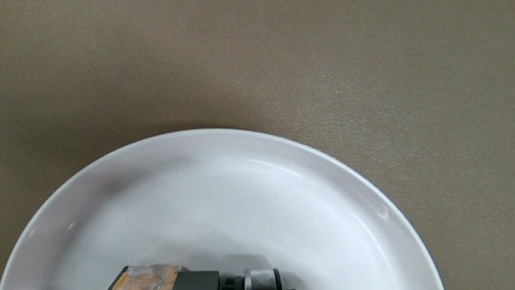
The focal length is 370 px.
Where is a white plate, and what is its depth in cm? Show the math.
Pixel: (227, 201)
Edges: (17, 243), (428, 254)
Apparent size = sqrt((428 - 17)**2 + (254 - 243)**2) = 411 px
Real size ~ 15.9 cm
Depth = focal length * real size / apparent size = 370 * 15.9 / 411 = 14.3 cm
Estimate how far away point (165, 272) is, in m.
0.146
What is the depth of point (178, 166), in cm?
15.0
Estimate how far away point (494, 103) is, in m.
0.150
